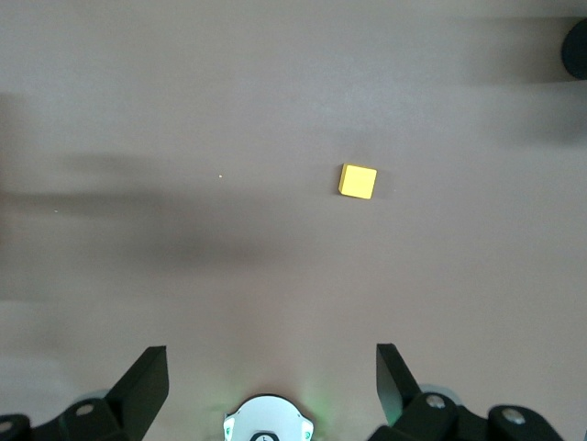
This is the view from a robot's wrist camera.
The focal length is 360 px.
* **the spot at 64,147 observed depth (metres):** 0.626
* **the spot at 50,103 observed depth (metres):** 0.609
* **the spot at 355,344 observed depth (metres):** 0.704
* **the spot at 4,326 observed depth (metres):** 0.710
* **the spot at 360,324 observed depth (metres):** 0.694
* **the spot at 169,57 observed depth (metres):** 0.588
